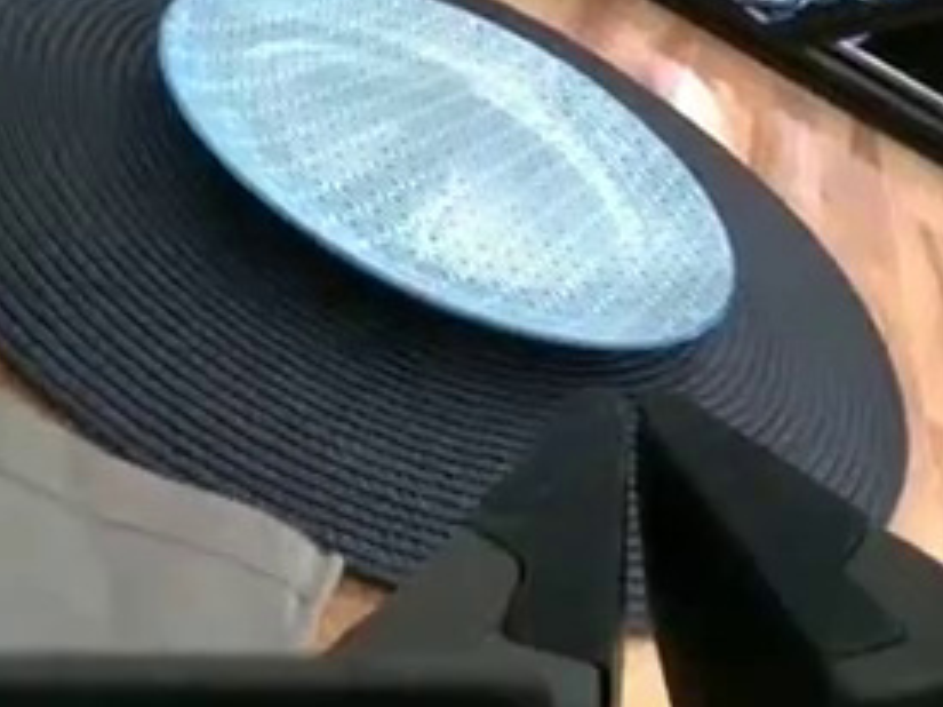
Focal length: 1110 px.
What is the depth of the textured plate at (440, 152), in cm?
37.0
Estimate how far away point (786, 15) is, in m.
0.713
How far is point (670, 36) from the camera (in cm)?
67.1
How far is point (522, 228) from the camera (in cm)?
37.4
